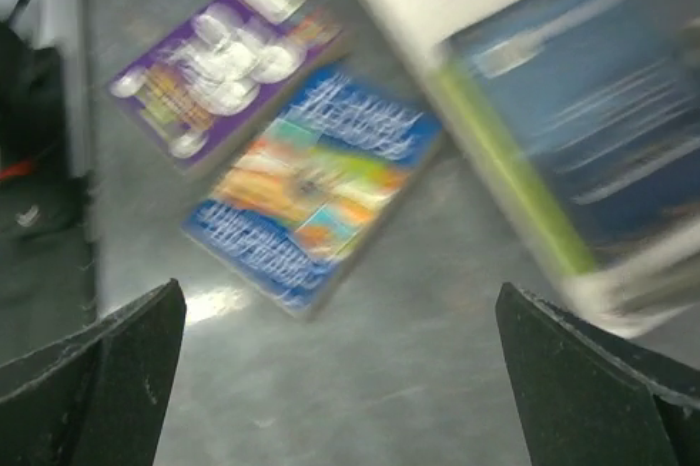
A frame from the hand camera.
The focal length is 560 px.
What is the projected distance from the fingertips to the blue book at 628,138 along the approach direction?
Something like 216 millimetres.
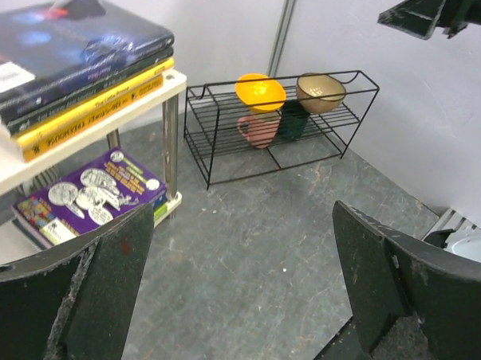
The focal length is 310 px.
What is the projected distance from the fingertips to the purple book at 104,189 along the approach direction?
Something like 231 millimetres.
